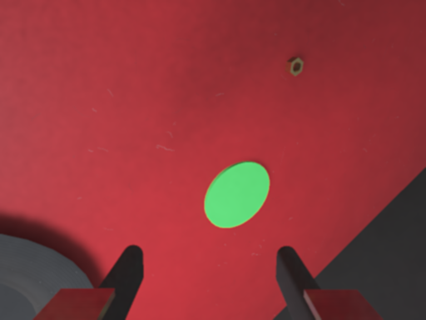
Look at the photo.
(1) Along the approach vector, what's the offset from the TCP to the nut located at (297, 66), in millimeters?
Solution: 162
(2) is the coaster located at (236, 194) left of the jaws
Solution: No.
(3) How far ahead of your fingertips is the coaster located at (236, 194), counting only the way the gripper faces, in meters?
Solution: 0.180
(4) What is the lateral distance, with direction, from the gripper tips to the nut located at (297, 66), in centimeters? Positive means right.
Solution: 9.3
